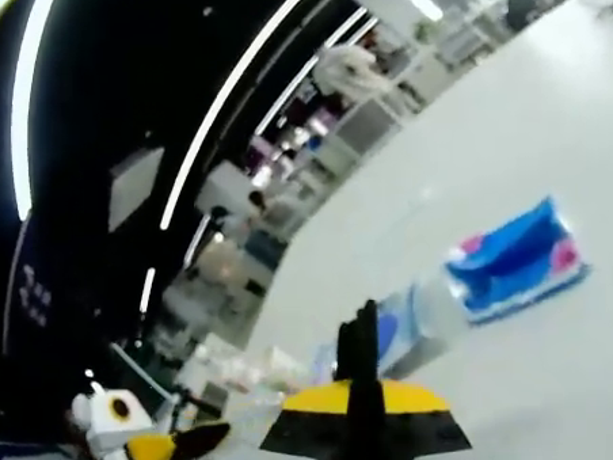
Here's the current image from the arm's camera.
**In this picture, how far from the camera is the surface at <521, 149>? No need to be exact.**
Maybe 0.3 metres.

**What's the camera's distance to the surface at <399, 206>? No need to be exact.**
0.6 metres or so.

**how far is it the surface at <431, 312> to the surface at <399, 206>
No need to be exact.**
~0.3 metres

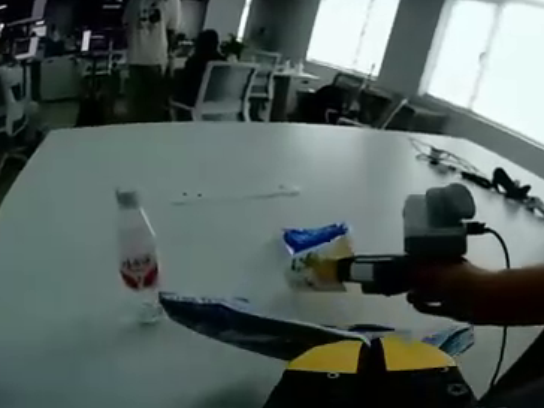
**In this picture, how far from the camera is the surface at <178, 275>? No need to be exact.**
Maybe 0.5 metres.

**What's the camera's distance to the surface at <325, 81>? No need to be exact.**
3.6 metres or so.

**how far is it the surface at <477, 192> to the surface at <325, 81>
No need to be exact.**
~3.1 metres

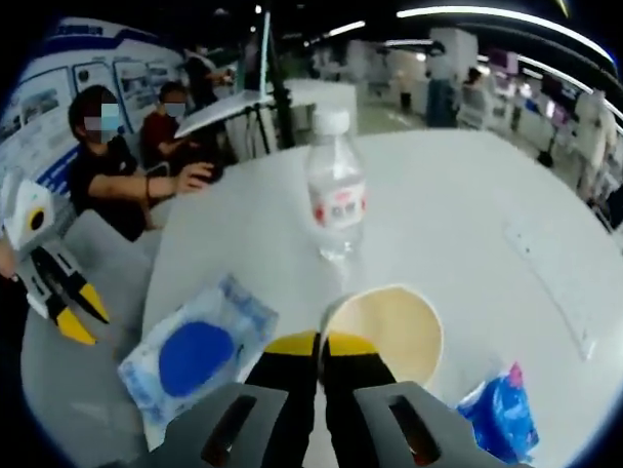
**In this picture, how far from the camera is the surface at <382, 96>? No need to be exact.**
Maybe 3.7 metres.

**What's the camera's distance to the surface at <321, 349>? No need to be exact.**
0.1 metres or so.

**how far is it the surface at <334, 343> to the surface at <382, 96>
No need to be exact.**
~4.8 metres

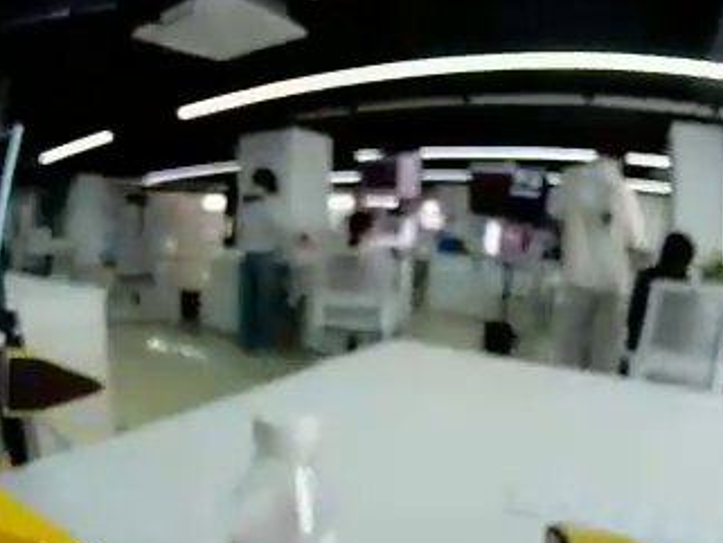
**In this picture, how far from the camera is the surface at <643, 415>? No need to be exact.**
Maybe 0.7 metres.

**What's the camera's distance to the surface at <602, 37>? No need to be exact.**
3.2 metres or so.

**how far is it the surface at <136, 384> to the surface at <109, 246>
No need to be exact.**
~2.5 metres

